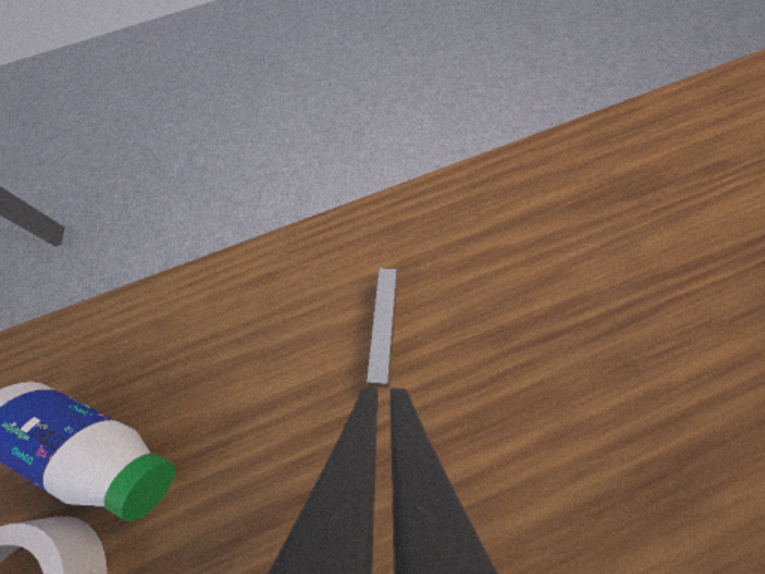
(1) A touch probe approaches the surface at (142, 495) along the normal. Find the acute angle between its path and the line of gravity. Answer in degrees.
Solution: about 90°
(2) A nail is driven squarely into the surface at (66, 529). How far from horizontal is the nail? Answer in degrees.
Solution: about 0°
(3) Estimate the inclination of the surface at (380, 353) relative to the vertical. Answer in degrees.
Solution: about 90°
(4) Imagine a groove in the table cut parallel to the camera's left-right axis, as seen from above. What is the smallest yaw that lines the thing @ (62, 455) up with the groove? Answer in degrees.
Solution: about 20°
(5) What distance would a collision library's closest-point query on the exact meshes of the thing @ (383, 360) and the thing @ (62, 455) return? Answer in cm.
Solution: about 12.4 centimetres
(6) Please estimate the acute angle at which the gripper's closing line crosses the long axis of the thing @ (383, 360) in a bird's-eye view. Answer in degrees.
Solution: about 85°
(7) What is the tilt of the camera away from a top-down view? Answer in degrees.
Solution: about 29°
